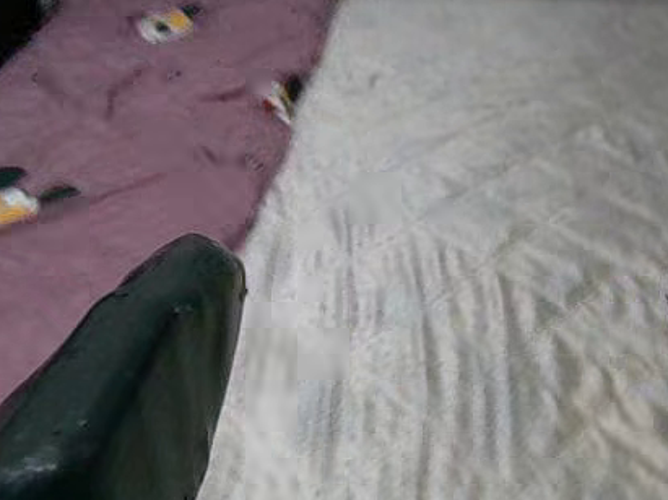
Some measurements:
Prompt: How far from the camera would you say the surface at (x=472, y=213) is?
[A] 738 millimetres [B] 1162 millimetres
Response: A

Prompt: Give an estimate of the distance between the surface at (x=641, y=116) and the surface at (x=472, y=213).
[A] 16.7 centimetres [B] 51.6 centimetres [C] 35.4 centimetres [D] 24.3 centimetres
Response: C

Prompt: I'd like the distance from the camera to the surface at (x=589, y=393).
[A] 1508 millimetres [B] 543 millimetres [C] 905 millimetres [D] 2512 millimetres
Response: B

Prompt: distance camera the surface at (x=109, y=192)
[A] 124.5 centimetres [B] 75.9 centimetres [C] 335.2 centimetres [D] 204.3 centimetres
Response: B

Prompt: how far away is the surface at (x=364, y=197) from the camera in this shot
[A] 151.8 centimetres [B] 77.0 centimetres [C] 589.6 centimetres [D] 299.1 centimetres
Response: B

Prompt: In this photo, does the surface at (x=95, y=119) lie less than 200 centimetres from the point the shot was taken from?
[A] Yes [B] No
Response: A

